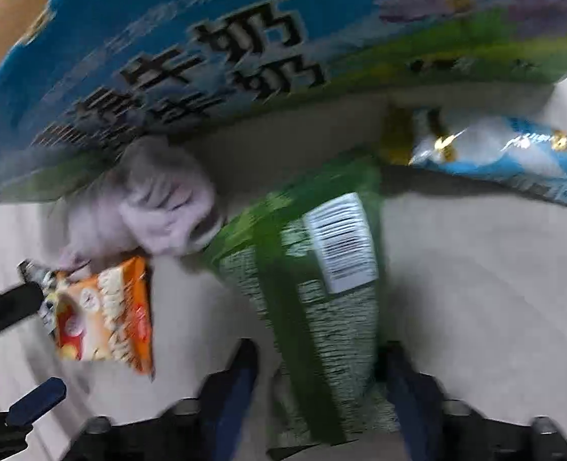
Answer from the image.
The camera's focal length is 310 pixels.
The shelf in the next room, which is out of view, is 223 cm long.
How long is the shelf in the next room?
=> The shelf in the next room is 223 cm long.
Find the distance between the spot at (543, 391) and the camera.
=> 10.8cm.
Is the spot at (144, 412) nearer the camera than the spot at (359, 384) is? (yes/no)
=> No.
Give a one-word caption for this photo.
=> Packets
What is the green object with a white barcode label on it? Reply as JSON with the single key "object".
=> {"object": "snack packet"}
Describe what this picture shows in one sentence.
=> A black gripper is positioned around a green packet on a pale surface, with a blue carton, a crumpled pale purple item and other colourful wrappers nearby.
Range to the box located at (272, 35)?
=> 8.5cm.
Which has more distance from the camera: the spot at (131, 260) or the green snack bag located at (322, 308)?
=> The spot at (131, 260).
